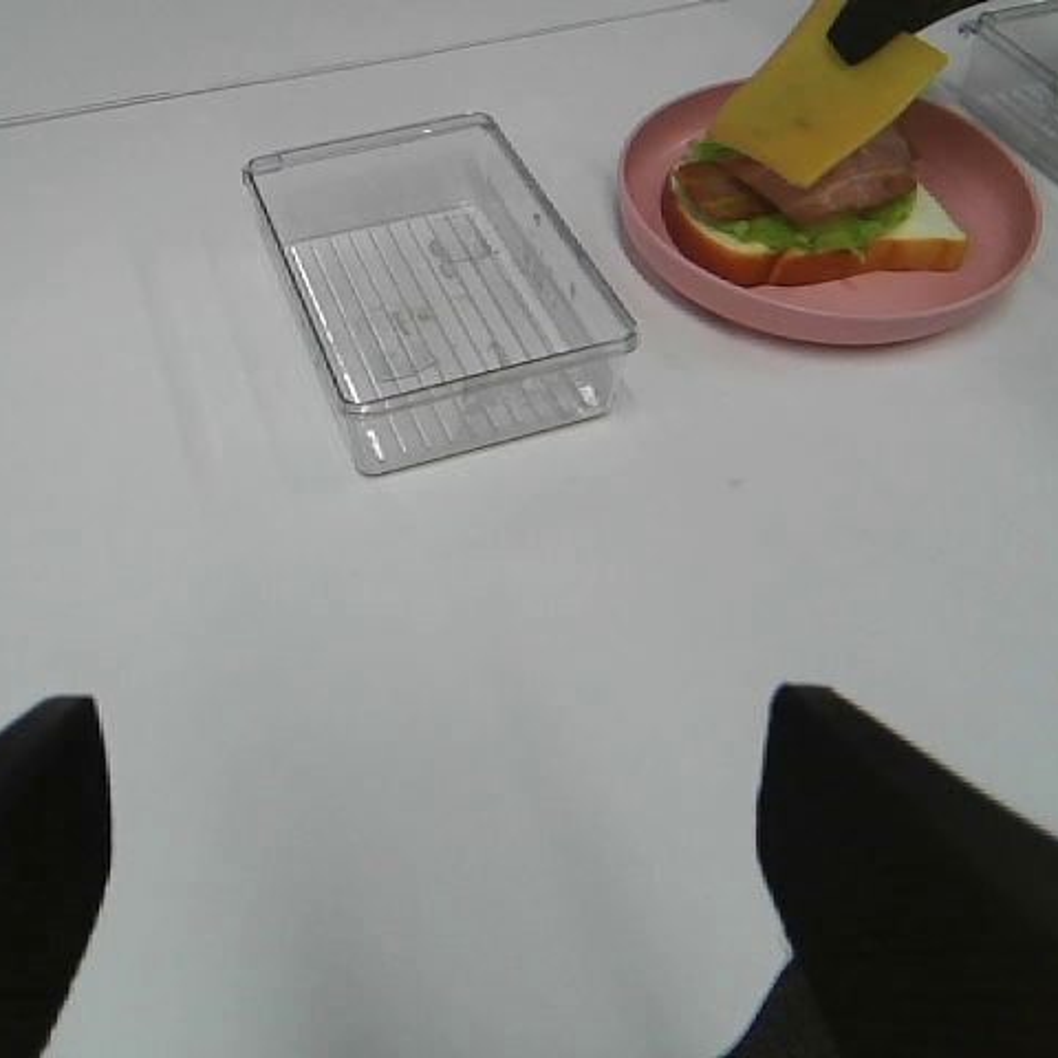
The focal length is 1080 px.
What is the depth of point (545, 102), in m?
0.676
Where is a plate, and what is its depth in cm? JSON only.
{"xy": [970, 170], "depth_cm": 58.5}
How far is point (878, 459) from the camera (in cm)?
48.0
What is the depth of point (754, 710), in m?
0.400
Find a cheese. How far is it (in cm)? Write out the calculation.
Pixel: (810, 109)
Edge pixels: (776, 49), (872, 136)
Apparent span = √((872 − 776)² + (136 − 49)²) = 130 px
Real span ≈ 6.2 cm
Distance = focal length × real span / apparent span = 1080 × 6.2 / 130 = 51.5 cm
